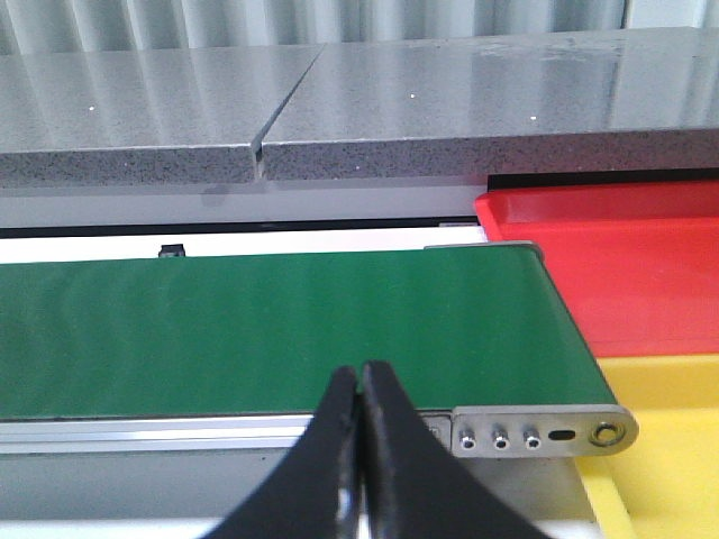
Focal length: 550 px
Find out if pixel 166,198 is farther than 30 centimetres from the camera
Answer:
yep
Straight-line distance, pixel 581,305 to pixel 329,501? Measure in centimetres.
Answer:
40.3
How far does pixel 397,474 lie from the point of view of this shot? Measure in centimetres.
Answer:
7.5
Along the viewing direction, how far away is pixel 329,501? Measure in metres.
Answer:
0.068
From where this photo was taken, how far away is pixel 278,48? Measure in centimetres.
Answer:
101.5
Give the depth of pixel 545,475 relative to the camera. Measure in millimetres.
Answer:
266
